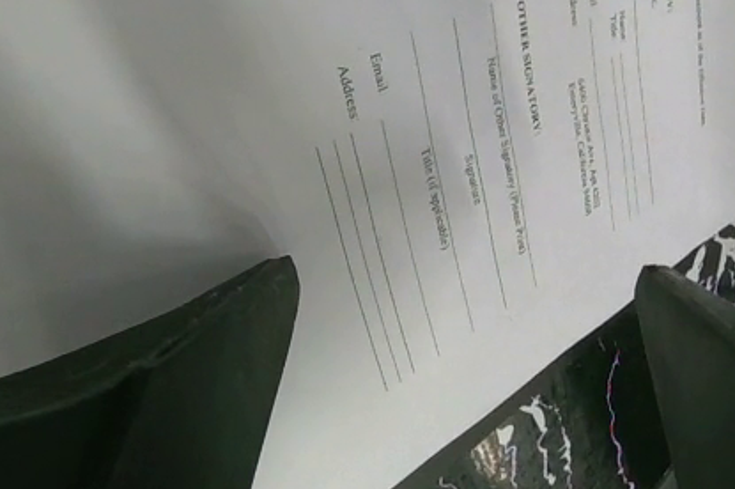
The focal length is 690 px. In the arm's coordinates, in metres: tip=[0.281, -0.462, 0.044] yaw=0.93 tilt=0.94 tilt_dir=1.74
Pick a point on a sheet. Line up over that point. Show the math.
Sheet: at (415, 25)
Going straight down, the gripper lands at: (380, 247)
Gap right in the picture ≈ 0.010 m
Gap up in the picture ≈ 0.054 m
Picture right, in the arm's axes = (cos(yaw), sin(yaw)) = (cos(0.93), sin(0.93)) = (0.598, 0.802)
Picture up, in the arm's axes = (-sin(yaw), cos(yaw)) = (-0.802, 0.598)
Move = gap right × picture right + gap up × picture up = 0.010 × (0.598, 0.802) + 0.054 × (-0.802, 0.598) = (-0.037, 0.040) m
Goal = tip + move = (0.281, -0.462) + (-0.037, 0.040) = (0.244, -0.422) m
Distance to move = √((-0.037)² + 0.040²) = 0.054 m
Already lined up (within 0.02 m)? 0.054 ≥ 0.02, so no
